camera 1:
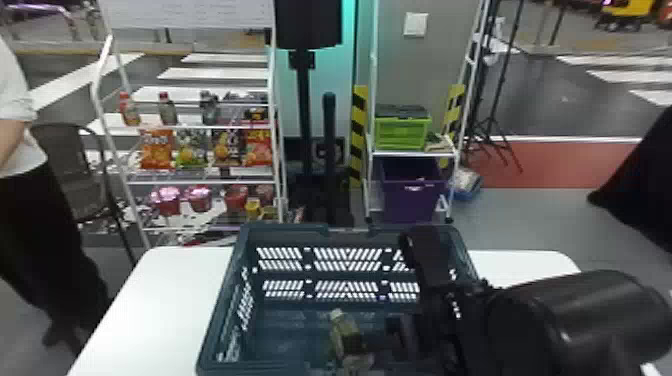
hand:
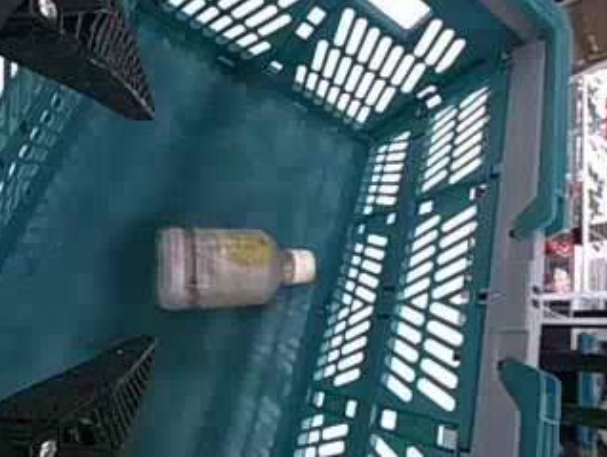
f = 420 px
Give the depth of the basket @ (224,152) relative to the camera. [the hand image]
approximately 0.41 m
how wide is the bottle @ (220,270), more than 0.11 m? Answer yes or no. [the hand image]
no
